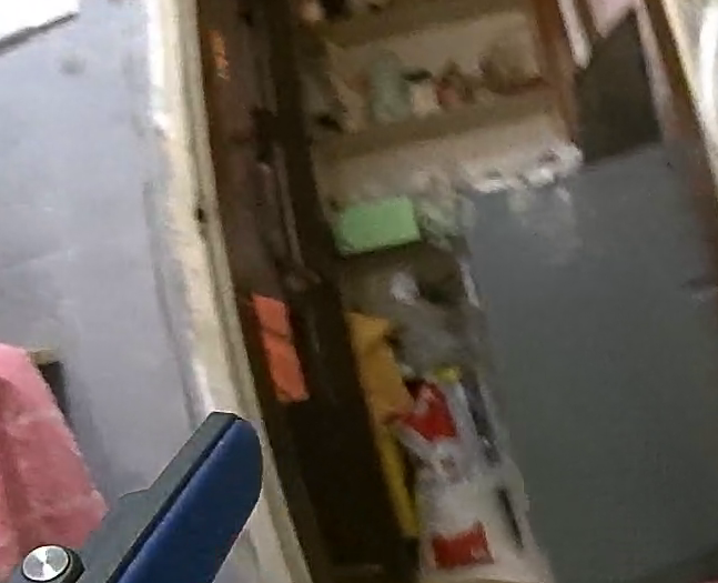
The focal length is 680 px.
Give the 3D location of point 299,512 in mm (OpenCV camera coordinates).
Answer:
(-96, 310, 935)

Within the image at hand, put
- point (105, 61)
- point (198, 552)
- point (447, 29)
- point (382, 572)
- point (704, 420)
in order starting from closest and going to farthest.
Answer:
point (198, 552), point (105, 61), point (704, 420), point (382, 572), point (447, 29)

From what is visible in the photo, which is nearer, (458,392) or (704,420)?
(704,420)

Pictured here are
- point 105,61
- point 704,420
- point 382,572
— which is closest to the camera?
point 105,61

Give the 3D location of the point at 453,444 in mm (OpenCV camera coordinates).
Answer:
(228, 391, 1702)

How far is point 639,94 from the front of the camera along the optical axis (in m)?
1.197

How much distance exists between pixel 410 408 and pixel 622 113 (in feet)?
2.950

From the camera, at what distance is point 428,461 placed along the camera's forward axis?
1695 mm

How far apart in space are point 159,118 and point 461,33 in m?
1.518

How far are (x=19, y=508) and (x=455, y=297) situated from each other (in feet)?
4.253

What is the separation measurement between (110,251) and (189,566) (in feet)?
2.770

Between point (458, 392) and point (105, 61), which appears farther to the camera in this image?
point (458, 392)

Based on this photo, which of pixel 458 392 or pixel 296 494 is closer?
pixel 296 494

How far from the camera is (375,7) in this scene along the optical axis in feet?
6.974

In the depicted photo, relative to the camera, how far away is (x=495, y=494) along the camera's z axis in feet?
5.545

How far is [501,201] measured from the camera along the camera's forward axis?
3.794ft

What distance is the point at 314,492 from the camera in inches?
64.73

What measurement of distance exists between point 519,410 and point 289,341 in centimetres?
69.1

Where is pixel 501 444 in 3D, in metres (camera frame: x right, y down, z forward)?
(0.336, 0.380, 1.626)

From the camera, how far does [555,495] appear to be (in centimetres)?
115.5

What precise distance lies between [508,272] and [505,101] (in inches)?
43.52

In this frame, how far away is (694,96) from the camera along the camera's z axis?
80.9 centimetres

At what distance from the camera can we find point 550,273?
1146 millimetres
